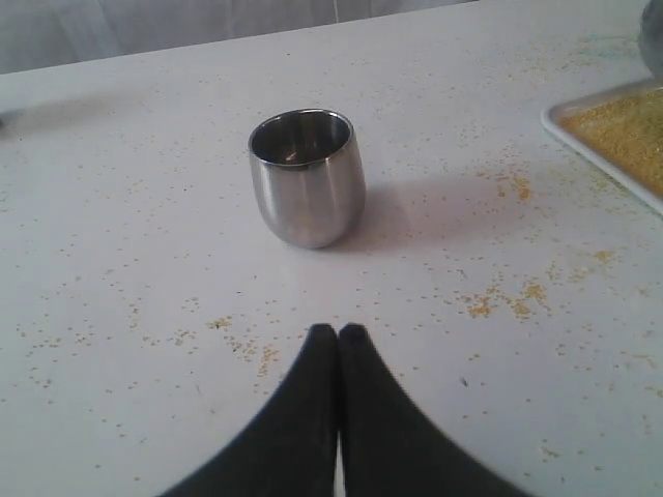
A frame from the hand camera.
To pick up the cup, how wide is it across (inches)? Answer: 2.8 inches
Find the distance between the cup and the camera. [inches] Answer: 12.3 inches
